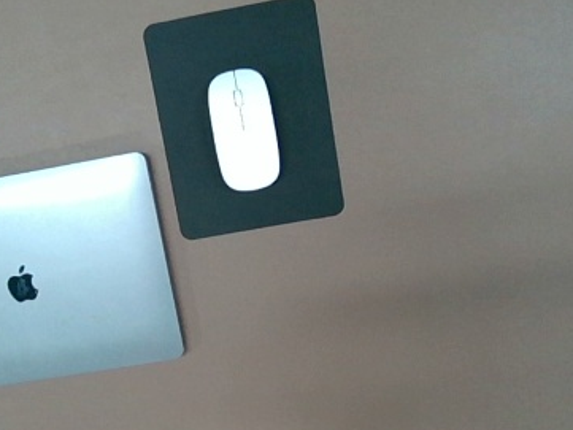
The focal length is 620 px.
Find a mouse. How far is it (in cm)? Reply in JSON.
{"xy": [242, 118], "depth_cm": 57.5}
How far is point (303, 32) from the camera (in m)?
0.577
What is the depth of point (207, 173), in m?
0.606
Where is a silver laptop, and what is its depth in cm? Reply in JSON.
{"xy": [23, 276], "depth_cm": 62.4}
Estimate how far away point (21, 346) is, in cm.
64.1
